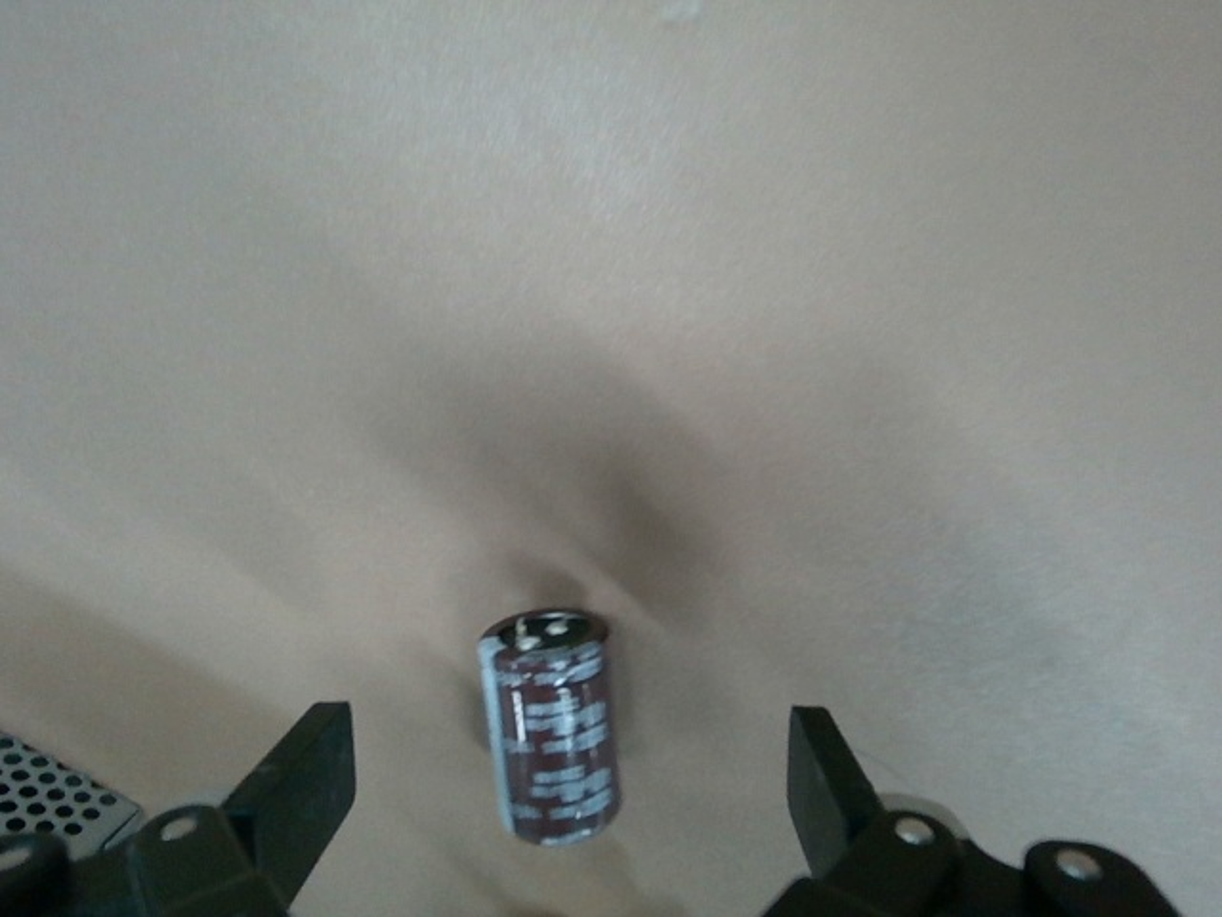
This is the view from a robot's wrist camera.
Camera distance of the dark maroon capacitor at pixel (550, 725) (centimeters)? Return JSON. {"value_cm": 16.2}
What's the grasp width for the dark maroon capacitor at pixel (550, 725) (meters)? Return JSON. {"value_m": 0.027}
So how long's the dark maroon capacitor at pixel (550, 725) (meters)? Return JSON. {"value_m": 0.053}
